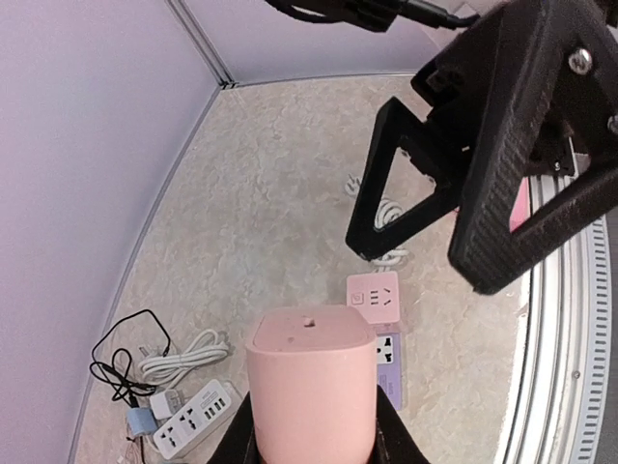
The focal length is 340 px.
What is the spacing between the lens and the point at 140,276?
24.23 inches

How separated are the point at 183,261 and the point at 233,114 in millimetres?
365

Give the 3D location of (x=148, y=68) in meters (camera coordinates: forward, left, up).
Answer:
(0.642, 0.360, 0.366)

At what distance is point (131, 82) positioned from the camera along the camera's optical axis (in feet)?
2.003

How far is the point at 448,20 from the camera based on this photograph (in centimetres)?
11.7

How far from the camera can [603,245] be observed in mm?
367

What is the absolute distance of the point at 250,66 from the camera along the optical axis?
828 millimetres

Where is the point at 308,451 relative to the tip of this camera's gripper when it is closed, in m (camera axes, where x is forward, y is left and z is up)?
(-0.037, 0.002, 0.008)

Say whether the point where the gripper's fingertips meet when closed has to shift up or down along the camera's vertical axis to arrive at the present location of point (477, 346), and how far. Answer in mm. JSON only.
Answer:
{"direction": "down", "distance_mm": 93}

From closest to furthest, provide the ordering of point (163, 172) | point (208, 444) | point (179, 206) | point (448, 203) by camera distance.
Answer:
1. point (448, 203)
2. point (208, 444)
3. point (179, 206)
4. point (163, 172)

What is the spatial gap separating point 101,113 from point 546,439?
893 millimetres

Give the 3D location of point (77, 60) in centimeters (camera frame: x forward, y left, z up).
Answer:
(48.1, 43.7, 32.4)

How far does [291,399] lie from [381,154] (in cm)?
11.5

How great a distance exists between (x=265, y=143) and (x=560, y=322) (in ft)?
1.968

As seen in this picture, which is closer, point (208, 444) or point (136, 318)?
point (208, 444)

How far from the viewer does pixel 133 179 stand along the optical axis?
0.659m

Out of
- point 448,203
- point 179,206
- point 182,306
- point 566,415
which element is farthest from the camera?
point 179,206

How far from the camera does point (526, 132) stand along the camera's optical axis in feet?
0.208

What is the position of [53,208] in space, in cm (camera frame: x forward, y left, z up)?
(49.3, 46.1, 4.4)

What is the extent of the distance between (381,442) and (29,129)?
65.1 cm

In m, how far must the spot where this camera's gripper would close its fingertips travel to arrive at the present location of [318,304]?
0.388

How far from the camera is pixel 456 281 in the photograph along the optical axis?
0.428 meters

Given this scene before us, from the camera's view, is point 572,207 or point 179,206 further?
point 179,206

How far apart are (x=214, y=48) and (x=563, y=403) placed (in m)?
1.024

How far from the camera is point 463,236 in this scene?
0.220 feet

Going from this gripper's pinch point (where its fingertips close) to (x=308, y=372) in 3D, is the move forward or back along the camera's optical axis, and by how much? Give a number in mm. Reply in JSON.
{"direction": "back", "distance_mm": 37}

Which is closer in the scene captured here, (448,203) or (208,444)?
(448,203)
